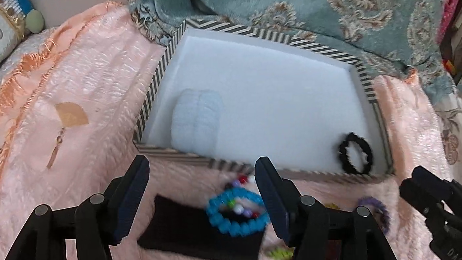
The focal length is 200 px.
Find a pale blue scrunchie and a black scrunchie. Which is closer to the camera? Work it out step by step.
Pale blue scrunchie: at (195, 122), depth ≈ 19.3 cm
Black scrunchie: at (355, 152), depth ≈ 21.7 cm
Depths: 19.3 < 21.7
Answer: pale blue scrunchie
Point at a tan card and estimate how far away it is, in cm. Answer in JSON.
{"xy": [72, 115], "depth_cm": 24.3}
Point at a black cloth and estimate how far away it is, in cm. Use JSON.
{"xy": [197, 239], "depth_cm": 13.8}
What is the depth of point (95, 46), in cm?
31.9
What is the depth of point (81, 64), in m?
0.29
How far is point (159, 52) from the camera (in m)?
0.32
